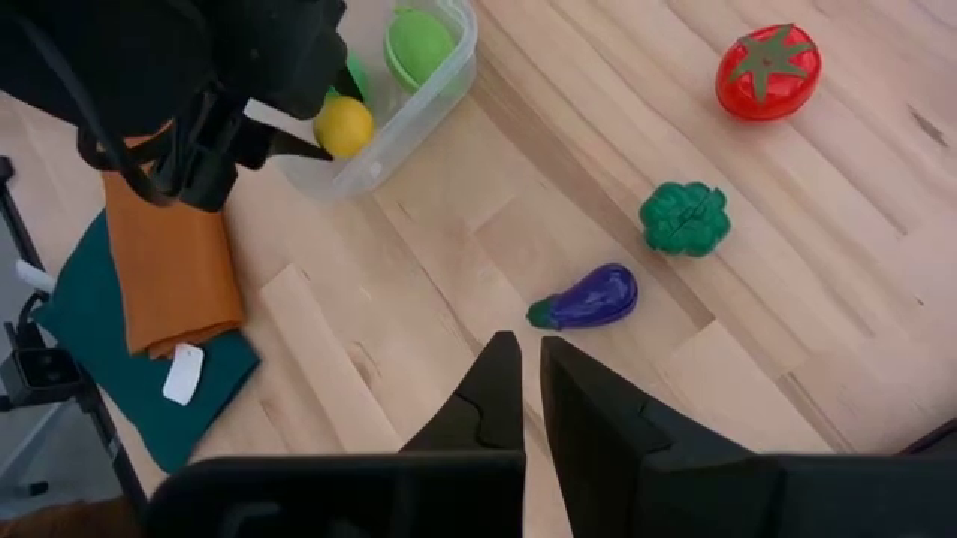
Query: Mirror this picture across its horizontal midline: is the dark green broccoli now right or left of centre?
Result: right
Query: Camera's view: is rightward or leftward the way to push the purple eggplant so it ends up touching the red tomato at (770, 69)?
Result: rightward
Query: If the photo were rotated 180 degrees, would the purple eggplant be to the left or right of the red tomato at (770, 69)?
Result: right
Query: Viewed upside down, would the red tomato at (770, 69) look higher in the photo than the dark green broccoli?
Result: no
